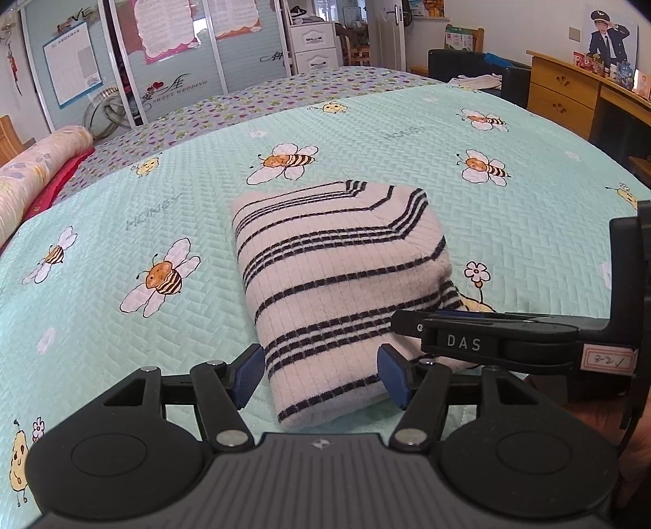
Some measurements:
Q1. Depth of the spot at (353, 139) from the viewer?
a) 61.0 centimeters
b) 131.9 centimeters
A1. a)

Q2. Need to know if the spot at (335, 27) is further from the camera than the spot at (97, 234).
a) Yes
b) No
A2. a)

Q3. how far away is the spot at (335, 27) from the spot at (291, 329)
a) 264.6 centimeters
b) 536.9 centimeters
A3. a)

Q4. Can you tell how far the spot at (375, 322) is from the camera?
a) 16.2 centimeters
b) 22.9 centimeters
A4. b)

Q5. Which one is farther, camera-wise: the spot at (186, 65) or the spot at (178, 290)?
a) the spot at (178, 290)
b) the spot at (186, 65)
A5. b)

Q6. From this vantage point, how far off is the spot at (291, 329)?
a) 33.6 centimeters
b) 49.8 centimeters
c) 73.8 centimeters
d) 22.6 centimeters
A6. d)

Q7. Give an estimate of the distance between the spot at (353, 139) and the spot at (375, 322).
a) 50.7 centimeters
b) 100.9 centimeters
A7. a)

